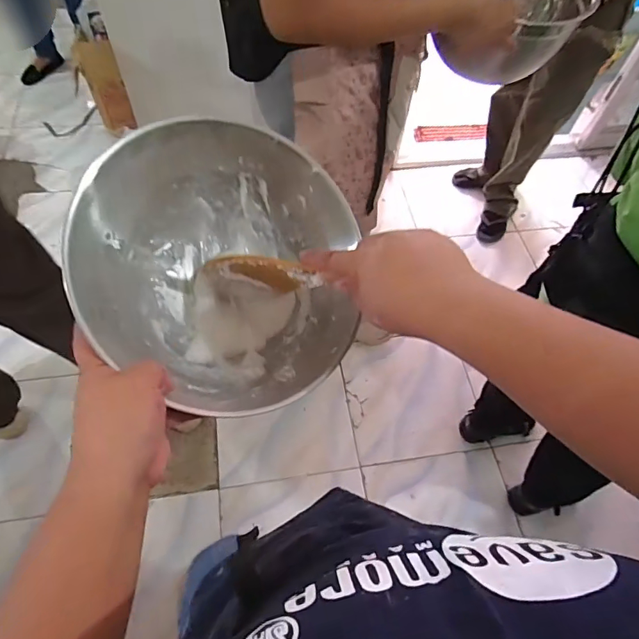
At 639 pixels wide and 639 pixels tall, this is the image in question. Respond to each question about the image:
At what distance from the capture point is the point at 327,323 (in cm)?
44.7

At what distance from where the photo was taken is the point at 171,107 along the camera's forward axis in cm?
120.9

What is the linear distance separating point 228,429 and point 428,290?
1.110 meters

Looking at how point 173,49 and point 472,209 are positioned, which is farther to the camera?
point 472,209

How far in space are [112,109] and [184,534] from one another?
148.4 centimetres

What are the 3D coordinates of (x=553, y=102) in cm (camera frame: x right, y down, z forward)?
(68.2, -63.3, 133.6)

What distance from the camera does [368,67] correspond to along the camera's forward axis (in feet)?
2.355

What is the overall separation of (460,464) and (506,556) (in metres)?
1.167

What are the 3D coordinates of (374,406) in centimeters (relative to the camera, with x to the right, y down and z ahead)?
(16.7, 26.2, 138.4)

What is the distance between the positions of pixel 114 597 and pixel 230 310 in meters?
0.254

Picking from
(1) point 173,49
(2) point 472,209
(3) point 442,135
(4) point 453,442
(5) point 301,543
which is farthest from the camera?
(3) point 442,135

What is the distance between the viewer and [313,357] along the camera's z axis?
43.0 centimetres

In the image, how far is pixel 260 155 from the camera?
418 millimetres

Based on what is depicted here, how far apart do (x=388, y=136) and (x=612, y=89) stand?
4.961 feet

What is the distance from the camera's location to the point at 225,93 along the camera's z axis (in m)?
1.326

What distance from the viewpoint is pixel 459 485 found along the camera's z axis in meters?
1.254

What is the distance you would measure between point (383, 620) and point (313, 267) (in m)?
0.270

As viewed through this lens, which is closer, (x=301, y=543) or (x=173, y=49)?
(x=301, y=543)

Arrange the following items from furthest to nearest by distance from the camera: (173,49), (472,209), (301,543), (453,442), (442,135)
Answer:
(442,135), (472,209), (453,442), (173,49), (301,543)

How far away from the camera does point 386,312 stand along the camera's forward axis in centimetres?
33.6

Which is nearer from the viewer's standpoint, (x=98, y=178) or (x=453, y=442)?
(x=98, y=178)

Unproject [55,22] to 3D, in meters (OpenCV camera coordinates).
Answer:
(-1.118, -1.257, 1.941)

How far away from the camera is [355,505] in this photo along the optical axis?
1.548ft
